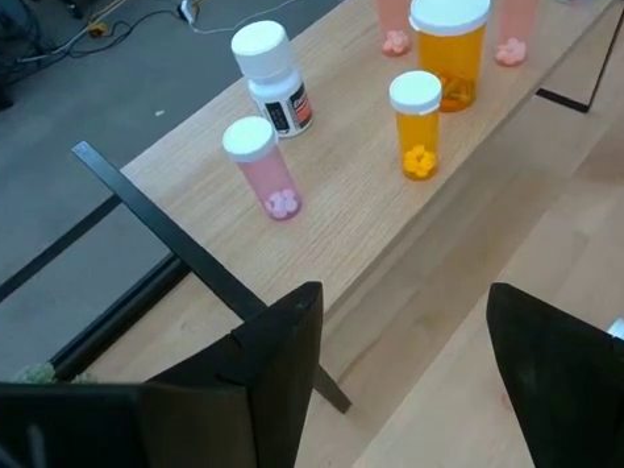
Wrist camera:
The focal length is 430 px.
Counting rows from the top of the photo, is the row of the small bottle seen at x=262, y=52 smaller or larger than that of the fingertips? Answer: smaller
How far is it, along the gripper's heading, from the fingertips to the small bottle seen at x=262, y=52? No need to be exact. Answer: around 7 inches
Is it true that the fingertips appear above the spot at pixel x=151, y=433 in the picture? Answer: yes
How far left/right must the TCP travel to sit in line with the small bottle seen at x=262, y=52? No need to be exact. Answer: 3 inches left
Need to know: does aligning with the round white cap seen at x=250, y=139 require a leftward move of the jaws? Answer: yes
